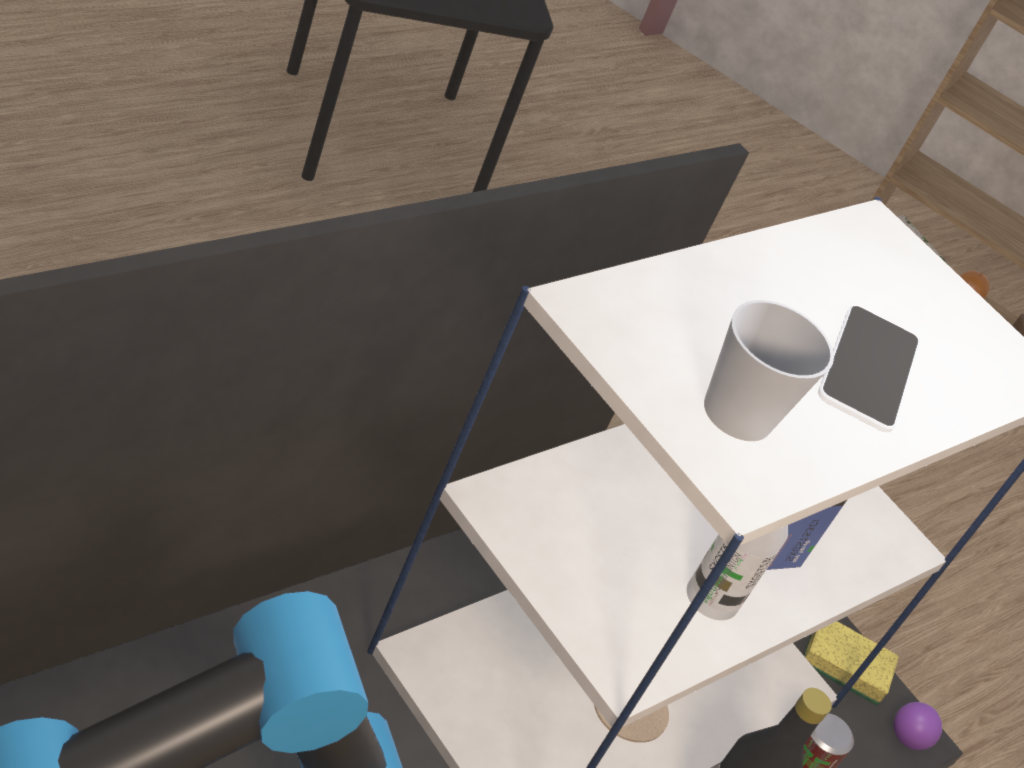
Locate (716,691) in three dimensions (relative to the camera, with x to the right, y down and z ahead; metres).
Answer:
(0.240, 0.361, 1.870)

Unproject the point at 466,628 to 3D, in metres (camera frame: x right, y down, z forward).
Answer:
(-0.052, 0.280, 1.819)

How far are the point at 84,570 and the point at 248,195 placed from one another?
156.0 cm

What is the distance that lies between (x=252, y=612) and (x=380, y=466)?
29.90 inches

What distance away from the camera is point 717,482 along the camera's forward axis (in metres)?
1.309

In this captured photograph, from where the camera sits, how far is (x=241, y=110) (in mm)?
3475

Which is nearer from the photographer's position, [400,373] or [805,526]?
[805,526]

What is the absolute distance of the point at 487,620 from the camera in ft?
6.026

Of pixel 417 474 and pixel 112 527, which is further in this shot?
pixel 417 474

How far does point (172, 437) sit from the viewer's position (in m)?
1.752

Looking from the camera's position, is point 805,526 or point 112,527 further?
point 112,527

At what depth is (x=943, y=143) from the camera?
4.009m

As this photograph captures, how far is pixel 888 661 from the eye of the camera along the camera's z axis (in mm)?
1973

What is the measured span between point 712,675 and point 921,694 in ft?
4.905

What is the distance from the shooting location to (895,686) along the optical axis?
1988mm

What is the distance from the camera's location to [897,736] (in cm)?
191.1

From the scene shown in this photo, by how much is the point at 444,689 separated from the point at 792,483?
574 millimetres
